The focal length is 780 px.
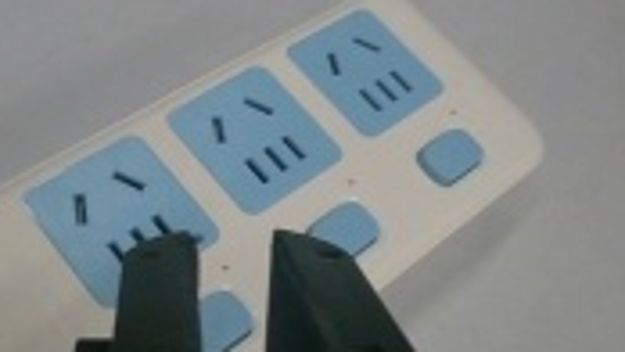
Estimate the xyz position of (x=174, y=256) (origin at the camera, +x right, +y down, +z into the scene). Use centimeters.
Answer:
(-2.0, 1.1, 10.8)

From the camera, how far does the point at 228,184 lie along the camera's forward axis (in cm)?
18.7

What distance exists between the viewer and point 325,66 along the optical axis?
8.56 inches

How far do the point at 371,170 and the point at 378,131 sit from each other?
13 mm

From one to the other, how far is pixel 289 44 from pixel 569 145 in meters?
0.109

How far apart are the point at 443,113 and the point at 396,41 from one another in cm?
2.6

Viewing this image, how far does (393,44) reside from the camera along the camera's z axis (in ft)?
0.756

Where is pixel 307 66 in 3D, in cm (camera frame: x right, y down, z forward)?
(-0.2, -2.9, 21.5)

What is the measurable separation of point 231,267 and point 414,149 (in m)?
0.063

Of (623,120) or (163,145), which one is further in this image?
(623,120)

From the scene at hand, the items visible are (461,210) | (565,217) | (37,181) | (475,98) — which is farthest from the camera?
(565,217)

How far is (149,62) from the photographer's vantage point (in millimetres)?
236

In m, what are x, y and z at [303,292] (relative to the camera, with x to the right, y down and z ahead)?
(-0.001, 0.013, 0.090)

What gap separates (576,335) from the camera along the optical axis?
0.776ft

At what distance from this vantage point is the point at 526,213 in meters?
0.255

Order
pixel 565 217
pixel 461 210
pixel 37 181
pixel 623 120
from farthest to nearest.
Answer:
pixel 623 120
pixel 565 217
pixel 461 210
pixel 37 181

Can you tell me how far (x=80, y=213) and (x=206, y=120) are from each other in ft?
0.137

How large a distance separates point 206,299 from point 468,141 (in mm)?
88

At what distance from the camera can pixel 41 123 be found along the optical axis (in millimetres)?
212

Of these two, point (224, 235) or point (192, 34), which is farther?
point (192, 34)

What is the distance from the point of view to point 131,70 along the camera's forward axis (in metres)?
0.233

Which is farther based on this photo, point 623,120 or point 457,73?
point 623,120

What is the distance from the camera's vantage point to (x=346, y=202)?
0.195 m
